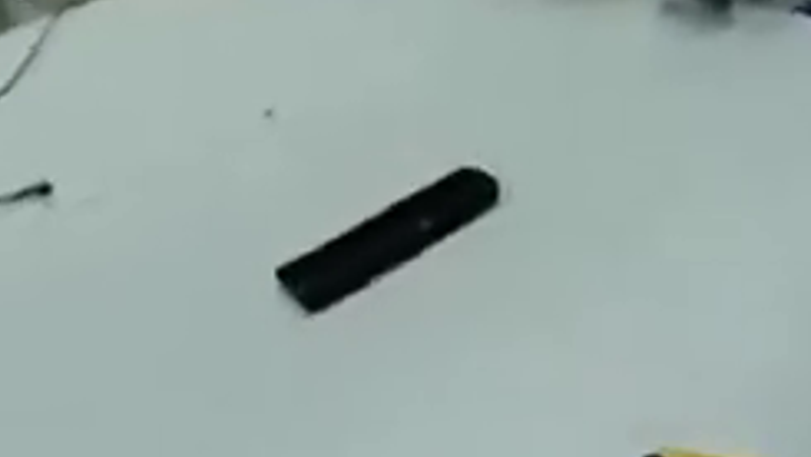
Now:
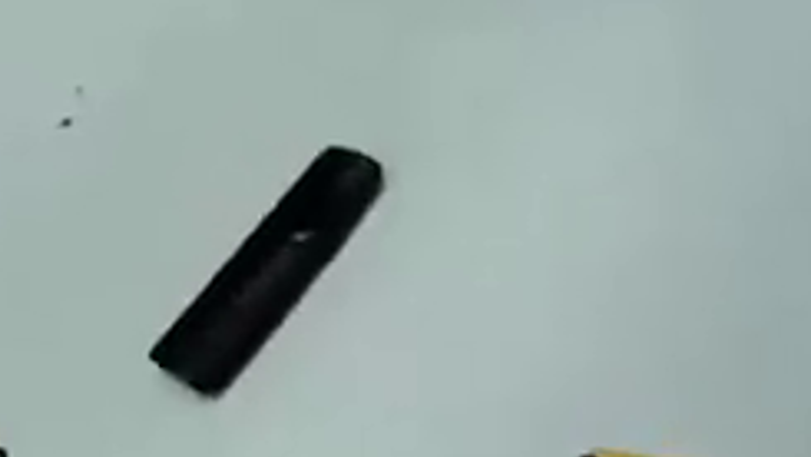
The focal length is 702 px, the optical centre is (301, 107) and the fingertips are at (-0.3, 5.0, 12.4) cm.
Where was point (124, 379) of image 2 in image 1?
[244, 291]
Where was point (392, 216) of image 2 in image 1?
[501, 224]
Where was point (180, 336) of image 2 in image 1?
[304, 263]
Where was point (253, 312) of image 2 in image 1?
[365, 262]
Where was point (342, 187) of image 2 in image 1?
[465, 195]
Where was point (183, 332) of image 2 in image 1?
[308, 262]
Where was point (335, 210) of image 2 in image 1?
[455, 209]
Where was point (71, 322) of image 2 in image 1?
[214, 249]
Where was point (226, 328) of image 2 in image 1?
[340, 267]
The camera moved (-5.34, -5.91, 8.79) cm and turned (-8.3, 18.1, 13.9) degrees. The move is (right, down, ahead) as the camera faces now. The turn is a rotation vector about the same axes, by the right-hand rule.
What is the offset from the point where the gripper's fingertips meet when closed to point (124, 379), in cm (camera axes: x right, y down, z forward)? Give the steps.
Match in image 1: (244, 291)
Lens distortion: too large to triangulate
Estimated depth: about 31.0 cm
Right of the camera: about -8.5 cm
Down from the camera: about 13.0 cm
From the fingertips = (right, down, depth) - fingertips = (-8.5, 13.0, 31.0) - (-0.3, 5.0, 12.4) = (-8.2, 8.0, 18.6) cm
Between the fingers? no
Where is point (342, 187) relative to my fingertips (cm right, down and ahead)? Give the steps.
Match in image 1: (465, 195)
Lens distortion: small
Corrected for the turn = (465, 195) rotated by (8.3, -18.1, -13.9) degrees = (245, 78)
Disparity in y = 78 - 187 = -109 px
Pixels from centre = 78 - 107 = -29 px
Depth = (focal length * move down - pixels from centre * move ahead) / disparity = (702 * (-5.91) - (-29) * 8.79) / (-109) = (-4148.82 - (-254.91)) / (-109) = -3893.91 / (-109) = 35.7 cm
Right of the camera = (x - centre x) * depth / focal length = (342 - 301) * 35.7 / 702 = 2.1 cm
Down from the camera = (y - centre y) * depth / focal length = (187 - 107) * 35.7 / 702 = 4.1 cm
From the fingertips = (right, down, depth) - fingertips = (2.1, 4.1, 35.7) - (-0.3, 5.0, 12.4) = (2.4, -0.9, 23.3) cm
Between the fingers? no
